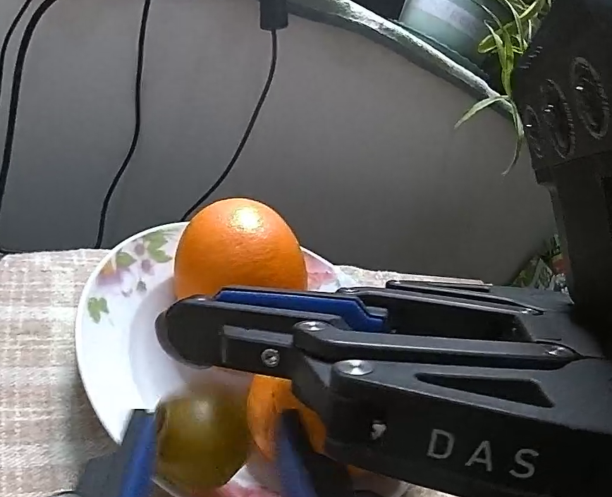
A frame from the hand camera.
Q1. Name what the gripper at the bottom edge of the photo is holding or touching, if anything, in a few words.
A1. Apparently a greenish-brown round fruit

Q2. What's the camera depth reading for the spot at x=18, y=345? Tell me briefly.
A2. 160 millimeters, roughly.

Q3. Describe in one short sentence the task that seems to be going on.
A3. A robot gripper seems to be picking up or placing round fruit on a plate.

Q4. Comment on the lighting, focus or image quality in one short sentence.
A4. The light is uneven, with a bright glare on top of the orange fruit, and the nearest objects at the bottom look blurry.

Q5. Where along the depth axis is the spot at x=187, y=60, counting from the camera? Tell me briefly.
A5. It's 315 millimeters away.

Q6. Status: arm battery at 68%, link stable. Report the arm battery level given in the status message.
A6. 68%

